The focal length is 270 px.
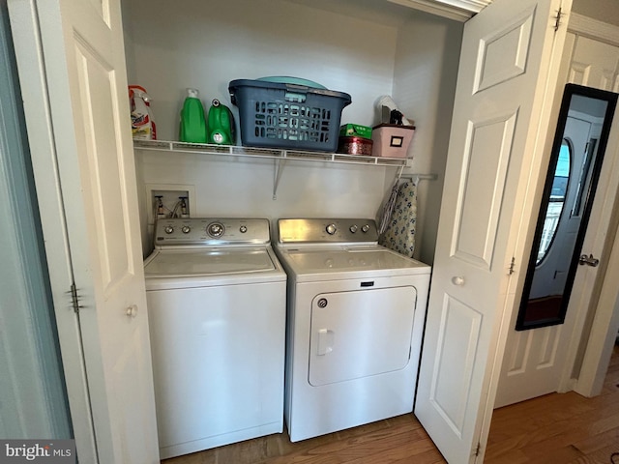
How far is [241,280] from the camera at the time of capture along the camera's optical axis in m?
1.30

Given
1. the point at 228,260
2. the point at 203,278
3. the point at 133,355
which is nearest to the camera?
the point at 133,355

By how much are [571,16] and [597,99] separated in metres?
0.47

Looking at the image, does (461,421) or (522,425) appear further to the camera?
(522,425)

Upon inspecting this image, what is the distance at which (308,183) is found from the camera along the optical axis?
6.78ft

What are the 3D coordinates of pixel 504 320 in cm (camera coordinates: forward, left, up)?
(117, -85, -39)

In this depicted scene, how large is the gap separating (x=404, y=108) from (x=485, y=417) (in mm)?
1947

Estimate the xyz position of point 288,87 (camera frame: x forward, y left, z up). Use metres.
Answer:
(1.43, 0.11, 0.78)

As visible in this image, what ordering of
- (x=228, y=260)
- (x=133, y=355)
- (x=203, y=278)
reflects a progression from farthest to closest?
(x=228, y=260), (x=203, y=278), (x=133, y=355)

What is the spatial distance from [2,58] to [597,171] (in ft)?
8.69

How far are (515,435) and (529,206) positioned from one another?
4.89ft

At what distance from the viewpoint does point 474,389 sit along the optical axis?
125 cm

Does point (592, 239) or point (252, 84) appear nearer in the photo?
point (252, 84)

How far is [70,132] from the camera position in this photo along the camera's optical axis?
0.59 m

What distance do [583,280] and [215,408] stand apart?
244cm

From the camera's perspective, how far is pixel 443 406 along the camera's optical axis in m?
1.47

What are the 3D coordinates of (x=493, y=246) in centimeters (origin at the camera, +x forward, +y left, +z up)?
(115, -80, -6)

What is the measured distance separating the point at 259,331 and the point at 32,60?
1.24 metres

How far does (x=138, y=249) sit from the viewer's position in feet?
3.33

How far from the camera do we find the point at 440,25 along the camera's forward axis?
168 centimetres

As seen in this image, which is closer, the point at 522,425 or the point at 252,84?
the point at 252,84

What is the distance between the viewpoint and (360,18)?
1.97 metres

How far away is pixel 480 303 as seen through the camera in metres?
1.23
